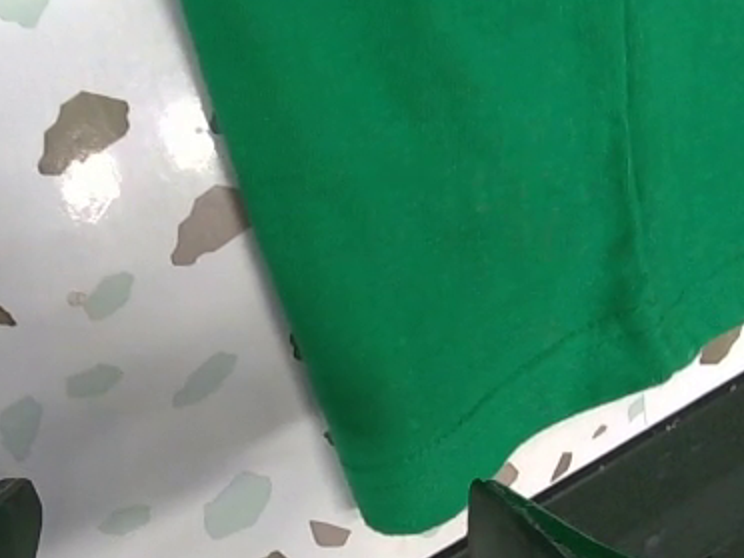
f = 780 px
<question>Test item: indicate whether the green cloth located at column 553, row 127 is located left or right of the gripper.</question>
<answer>Right</answer>
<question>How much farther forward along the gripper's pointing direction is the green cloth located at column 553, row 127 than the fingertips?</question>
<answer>7.5 cm</answer>
